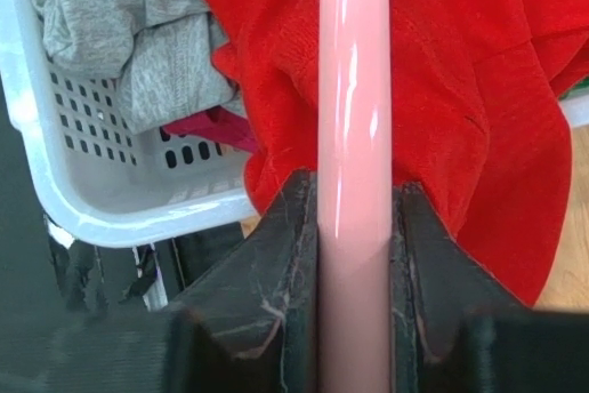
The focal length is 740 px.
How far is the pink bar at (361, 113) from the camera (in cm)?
11.8
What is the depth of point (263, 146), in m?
0.29
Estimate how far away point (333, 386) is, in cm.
10.1
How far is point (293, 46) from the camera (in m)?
0.29
